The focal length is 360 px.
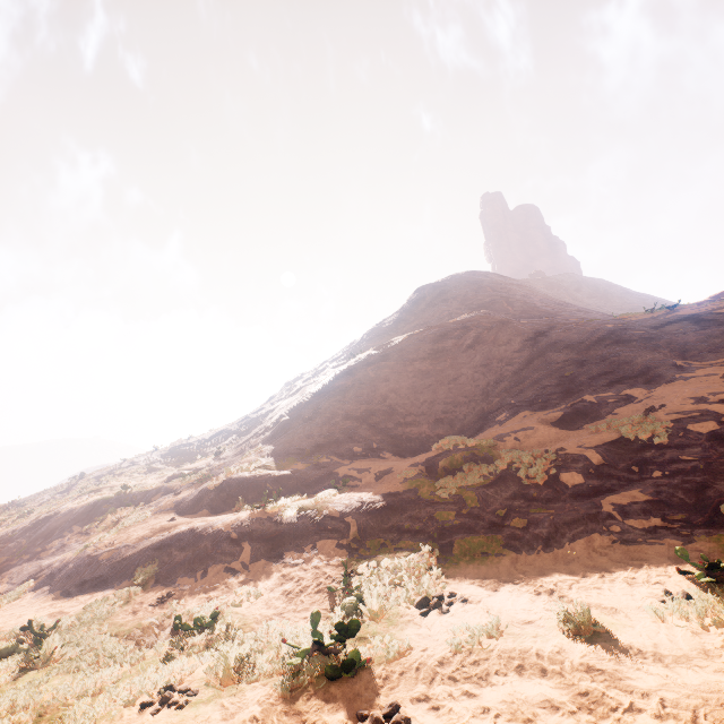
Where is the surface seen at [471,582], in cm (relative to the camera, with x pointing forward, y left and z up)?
(650, -196, -395)

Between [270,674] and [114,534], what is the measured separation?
1301 centimetres

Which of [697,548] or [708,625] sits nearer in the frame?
[708,625]

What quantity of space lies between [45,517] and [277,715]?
24.4 m

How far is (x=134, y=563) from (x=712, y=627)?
44.2ft

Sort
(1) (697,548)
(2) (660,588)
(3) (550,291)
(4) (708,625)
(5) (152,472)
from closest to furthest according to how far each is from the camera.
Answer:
(4) (708,625)
(2) (660,588)
(1) (697,548)
(5) (152,472)
(3) (550,291)

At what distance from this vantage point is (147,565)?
10852mm

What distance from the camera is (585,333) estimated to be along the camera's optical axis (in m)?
16.1

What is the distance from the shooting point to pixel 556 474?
27.9ft

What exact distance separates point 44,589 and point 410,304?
109 ft

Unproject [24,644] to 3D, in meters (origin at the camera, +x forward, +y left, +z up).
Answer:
(7.71, 7.19, -6.01)

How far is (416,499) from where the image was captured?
31.2 ft

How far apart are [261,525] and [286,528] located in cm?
90

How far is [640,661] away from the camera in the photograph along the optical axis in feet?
12.2

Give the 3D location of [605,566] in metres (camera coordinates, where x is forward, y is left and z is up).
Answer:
(5.93, -4.00, -3.35)

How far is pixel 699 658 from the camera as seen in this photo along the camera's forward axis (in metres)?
3.56

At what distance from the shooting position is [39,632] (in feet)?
26.4

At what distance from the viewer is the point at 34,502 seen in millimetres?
27750

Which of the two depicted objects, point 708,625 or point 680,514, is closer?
point 708,625

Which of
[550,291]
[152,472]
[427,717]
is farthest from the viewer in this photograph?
[550,291]

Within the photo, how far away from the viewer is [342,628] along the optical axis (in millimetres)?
4641

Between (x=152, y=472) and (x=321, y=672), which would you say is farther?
(x=152, y=472)

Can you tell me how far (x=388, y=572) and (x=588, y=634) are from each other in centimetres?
379
